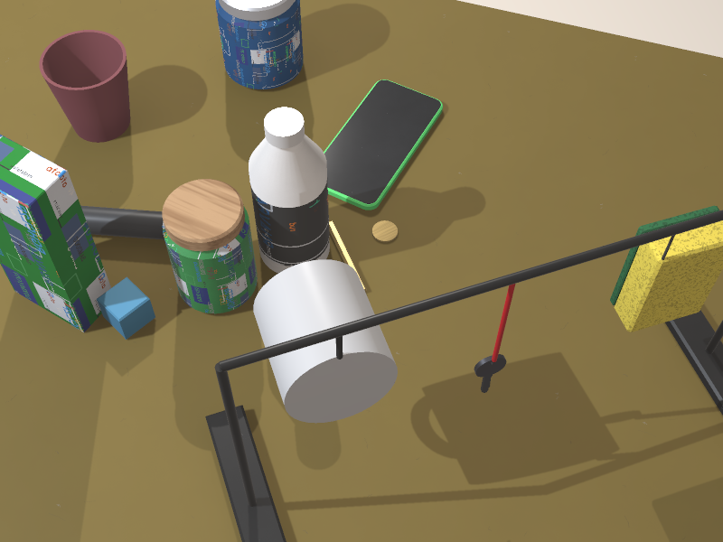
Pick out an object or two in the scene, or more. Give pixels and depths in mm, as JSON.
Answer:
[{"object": "sponge", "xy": [671, 277], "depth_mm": 650}, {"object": "block", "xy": [126, 308], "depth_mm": 787}]

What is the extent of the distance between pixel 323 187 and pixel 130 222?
187mm

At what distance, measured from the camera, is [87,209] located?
2.792 ft

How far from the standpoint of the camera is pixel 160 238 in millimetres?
853

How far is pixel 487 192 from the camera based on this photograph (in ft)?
2.941

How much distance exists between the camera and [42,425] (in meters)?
0.762

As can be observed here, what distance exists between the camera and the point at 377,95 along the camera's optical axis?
954 mm

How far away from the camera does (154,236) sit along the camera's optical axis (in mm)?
849

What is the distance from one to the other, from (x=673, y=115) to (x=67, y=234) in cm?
58.4

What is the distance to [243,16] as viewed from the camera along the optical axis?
891mm

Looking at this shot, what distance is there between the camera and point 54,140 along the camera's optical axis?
36.60 inches

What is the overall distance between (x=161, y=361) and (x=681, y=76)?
58.7cm

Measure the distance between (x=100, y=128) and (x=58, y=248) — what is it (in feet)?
0.724

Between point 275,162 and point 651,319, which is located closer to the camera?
point 651,319

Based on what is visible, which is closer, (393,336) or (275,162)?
(275,162)

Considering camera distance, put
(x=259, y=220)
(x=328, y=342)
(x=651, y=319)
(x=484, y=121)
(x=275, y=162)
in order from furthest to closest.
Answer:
(x=484, y=121)
(x=259, y=220)
(x=275, y=162)
(x=651, y=319)
(x=328, y=342)

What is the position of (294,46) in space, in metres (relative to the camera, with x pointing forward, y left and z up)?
(0.939, 0.065, 0.216)

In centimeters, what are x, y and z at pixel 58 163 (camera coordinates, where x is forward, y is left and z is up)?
(91.4, 28.4, 10.1)
